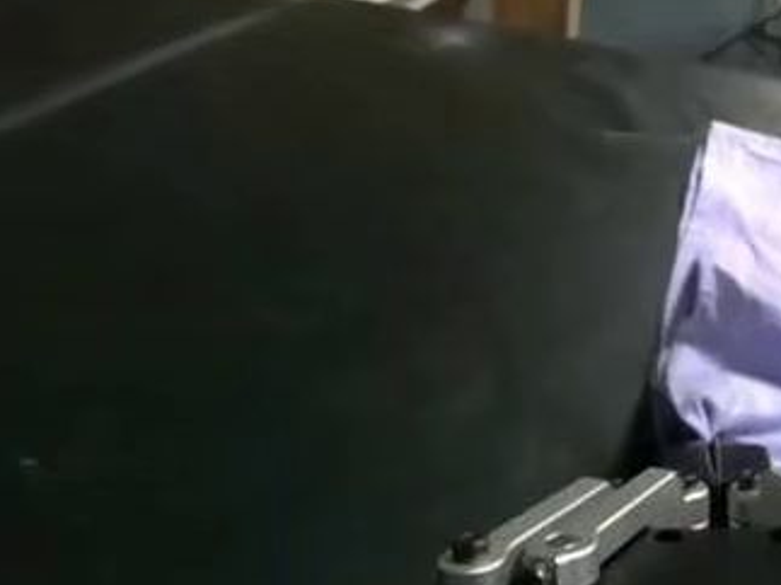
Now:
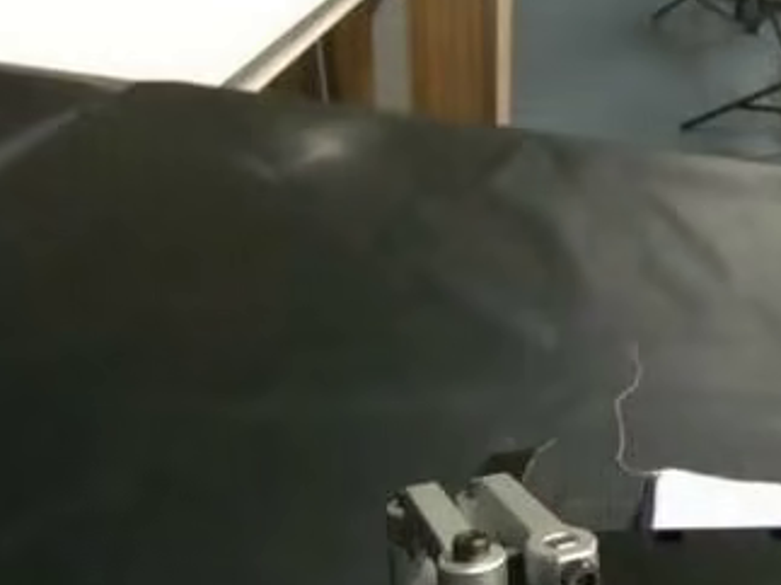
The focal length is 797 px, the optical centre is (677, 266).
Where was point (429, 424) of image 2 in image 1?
[529, 168]
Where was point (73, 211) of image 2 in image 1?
[290, 52]
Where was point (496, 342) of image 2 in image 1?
[573, 140]
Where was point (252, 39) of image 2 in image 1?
out of view
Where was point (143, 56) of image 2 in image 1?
out of view
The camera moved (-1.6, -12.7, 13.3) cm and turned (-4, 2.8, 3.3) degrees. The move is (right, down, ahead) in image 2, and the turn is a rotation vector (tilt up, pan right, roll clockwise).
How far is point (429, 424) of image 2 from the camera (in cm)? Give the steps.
Same point in image 1: (529, 168)
Lens distortion: small
With the camera's turn undone = (529, 168) rotated by (4, -2.8, -3.3) degrees = (479, 120)
Parallax in y = 120 - 424 = -304 px
Pixels from centre = 120 - 266 = -146 px
Depth = (focal length * move down - pixels from centre * move ahead) / parallax = (797 * (-12.7) - (-146) * 13.3) / (-304) = (-10121.9 - (-1941.8)) / (-304) = -8180.1 / (-304) = 26.9 cm
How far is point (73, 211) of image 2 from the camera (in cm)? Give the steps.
Same point in image 1: (290, 52)
Lens distortion: small
With the camera's turn undone = (290, 52) rotated by (4, -2.8, -3.3) degrees = (218, 10)
Parallax in y = 10 - 211 = -201 px
Pixels from centre = 10 - 266 = -256 px
Depth = (focal length * move down - pixels from centre * move ahead) / parallax = (797 * (-12.7) - (-256) * 13.3) / (-201) = (-10121.9 - (-3404.8)) / (-201) = -6717.1 / (-201) = 33.4 cm
